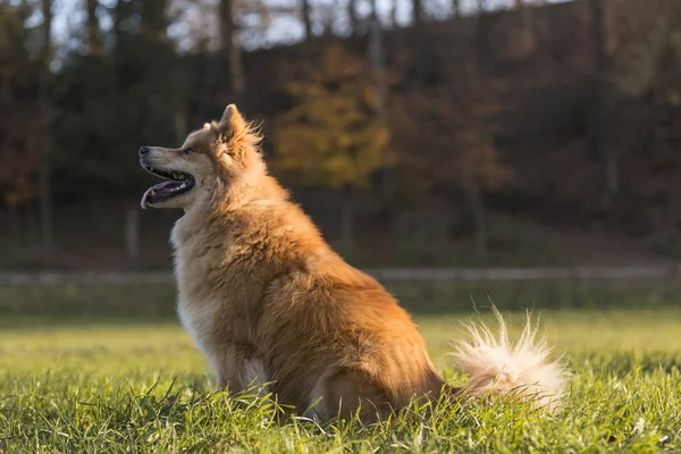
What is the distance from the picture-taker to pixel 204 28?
3919cm

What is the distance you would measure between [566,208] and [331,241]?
34.9 feet

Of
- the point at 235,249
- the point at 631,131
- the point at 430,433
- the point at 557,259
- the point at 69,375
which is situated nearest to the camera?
the point at 430,433

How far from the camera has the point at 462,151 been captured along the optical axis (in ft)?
95.2

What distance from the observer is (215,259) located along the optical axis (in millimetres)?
5094

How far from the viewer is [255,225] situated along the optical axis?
17.1 ft

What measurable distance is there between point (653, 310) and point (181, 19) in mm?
22643

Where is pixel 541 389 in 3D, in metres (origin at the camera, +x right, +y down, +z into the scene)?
(1.23, 1.00, 4.79)

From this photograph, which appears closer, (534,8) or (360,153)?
(360,153)

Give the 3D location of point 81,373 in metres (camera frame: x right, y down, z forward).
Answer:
(-2.38, 1.35, 7.20)

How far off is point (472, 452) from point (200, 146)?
2929 millimetres

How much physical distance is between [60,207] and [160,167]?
28997 mm

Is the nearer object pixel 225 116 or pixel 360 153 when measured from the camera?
pixel 225 116

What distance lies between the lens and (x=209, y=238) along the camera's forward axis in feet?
17.3

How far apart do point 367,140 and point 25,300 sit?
13.2m

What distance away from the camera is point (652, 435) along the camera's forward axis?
388cm

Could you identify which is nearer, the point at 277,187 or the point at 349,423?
the point at 349,423

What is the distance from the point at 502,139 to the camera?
36.5m

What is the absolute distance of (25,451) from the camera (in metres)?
4.16

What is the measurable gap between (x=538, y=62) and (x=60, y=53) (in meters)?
23.1

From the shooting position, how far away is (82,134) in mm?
30531

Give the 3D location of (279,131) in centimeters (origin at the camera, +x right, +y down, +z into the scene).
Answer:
(-226, -357, 2919)

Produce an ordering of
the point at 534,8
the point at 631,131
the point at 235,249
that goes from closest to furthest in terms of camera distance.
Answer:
the point at 235,249
the point at 631,131
the point at 534,8
